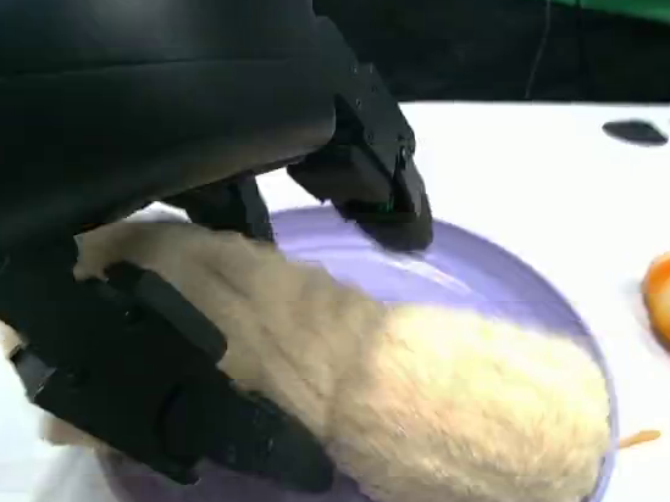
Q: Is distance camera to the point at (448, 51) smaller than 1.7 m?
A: yes
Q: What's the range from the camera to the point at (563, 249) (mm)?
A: 285 mm
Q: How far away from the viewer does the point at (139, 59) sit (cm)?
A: 6.0 cm
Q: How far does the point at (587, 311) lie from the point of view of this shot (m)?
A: 0.240 m
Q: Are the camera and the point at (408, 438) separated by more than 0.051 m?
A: yes
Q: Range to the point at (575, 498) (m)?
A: 0.124 m
